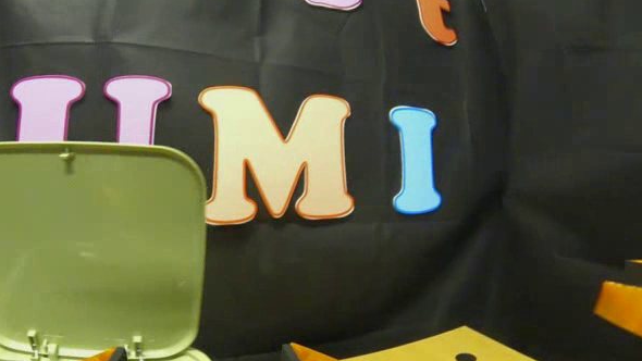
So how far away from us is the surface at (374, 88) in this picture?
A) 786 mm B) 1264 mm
A)
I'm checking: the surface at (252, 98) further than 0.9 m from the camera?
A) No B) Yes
A)
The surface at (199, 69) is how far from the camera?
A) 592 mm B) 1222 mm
A)
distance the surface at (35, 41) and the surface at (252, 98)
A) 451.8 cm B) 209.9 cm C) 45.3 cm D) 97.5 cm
C)
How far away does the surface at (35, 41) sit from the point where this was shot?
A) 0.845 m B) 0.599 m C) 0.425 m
C)
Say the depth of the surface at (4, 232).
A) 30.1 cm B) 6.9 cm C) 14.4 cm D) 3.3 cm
C)
